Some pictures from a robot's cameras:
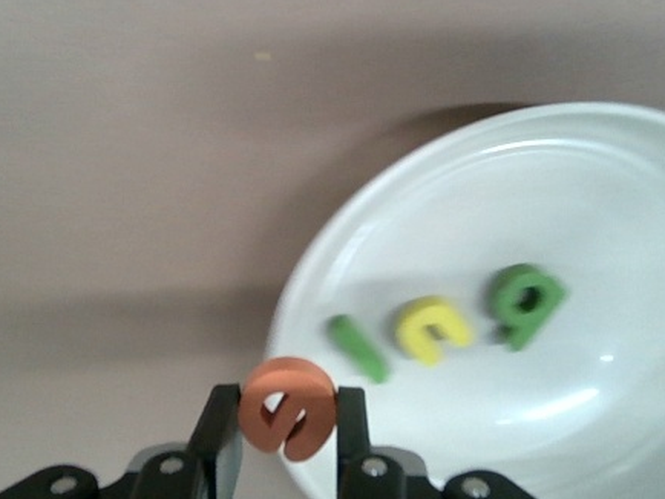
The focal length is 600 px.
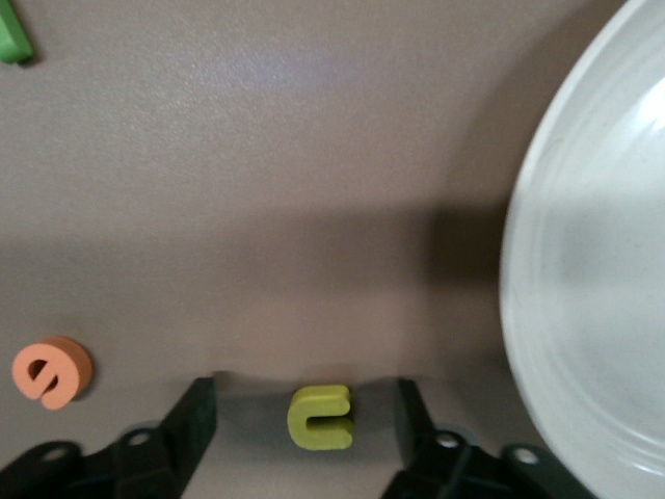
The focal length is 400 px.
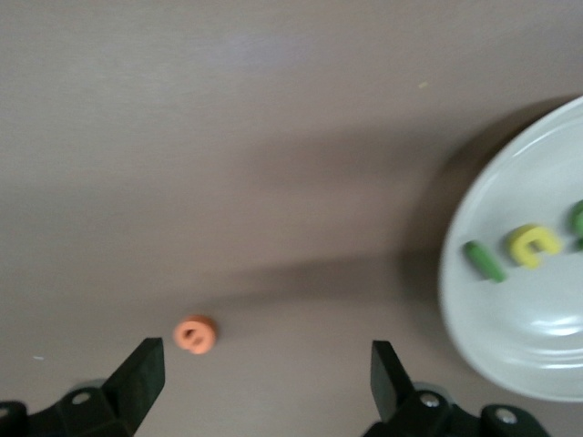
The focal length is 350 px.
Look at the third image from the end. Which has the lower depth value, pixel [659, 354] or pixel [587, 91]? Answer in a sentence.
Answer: Pixel [587, 91] is nearer the lens.
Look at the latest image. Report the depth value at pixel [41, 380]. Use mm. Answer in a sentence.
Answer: Pixel [41, 380] sits about 267 mm away.
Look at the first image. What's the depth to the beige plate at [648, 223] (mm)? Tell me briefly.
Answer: 220 mm.
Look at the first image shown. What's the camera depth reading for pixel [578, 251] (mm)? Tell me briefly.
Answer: 225 mm from the camera.
